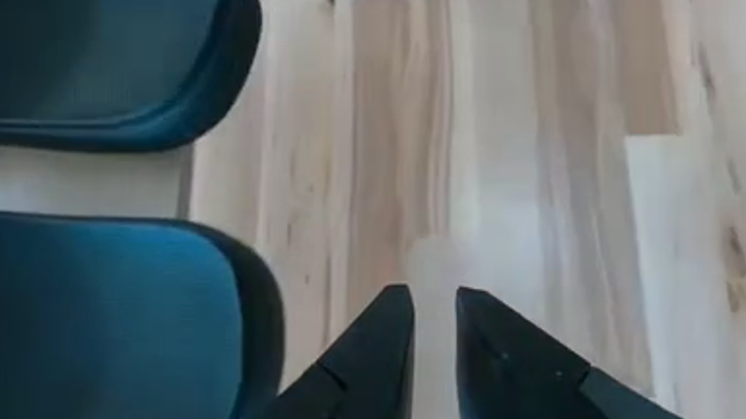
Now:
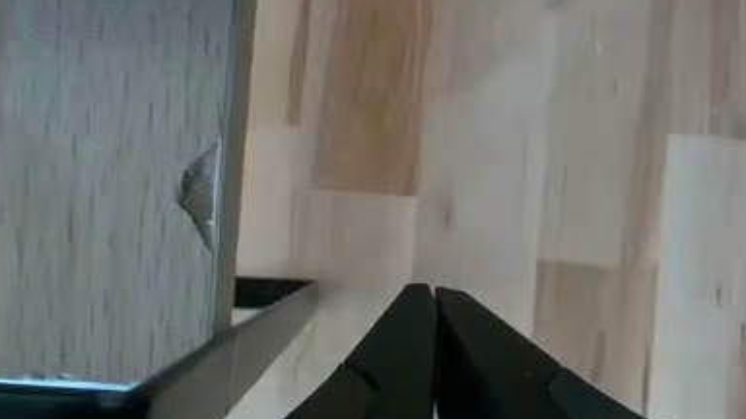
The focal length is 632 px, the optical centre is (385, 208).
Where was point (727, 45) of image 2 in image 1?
[597, 325]
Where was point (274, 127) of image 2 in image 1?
hidden
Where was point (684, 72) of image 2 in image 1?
[571, 346]
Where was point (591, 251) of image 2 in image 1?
out of view
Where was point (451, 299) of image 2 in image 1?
on the gripper
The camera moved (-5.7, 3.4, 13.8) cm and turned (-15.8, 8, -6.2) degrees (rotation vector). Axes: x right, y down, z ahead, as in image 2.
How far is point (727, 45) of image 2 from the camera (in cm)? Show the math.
In image 1: (597, 325)
Lens distortion: small
With the camera's turn undone = (597, 325) rotated by (15.8, -8, 6.2) degrees = (496, 165)
Disparity in x = 496 - 727 = -231 px
Pixels from centre = 496 - 385 = 111 px
Depth = (focal length * move right - pixels from centre * move ahead) / disparity = (632 * (-5.7) - 111 * 13.8) / (-231) = (-3602.4 - 1531.8) / (-231) = -5134.2 / (-231) = 22.2 cm
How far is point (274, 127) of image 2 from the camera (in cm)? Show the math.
In image 1: hidden, so can't triangulate
Estimated depth ~ 21.7 cm
